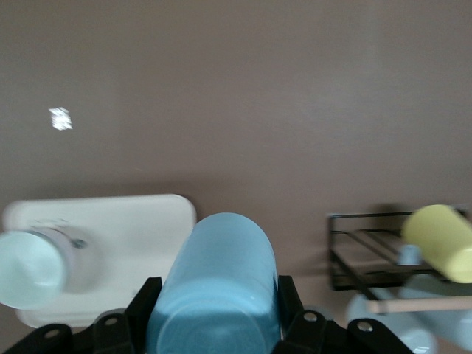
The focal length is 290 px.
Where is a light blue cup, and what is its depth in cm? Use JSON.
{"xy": [217, 302], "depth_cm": 11.8}
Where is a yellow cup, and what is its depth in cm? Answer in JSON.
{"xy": [436, 228], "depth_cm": 36.3}
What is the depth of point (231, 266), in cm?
13.7
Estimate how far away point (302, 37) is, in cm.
44.6
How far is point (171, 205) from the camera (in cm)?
47.4
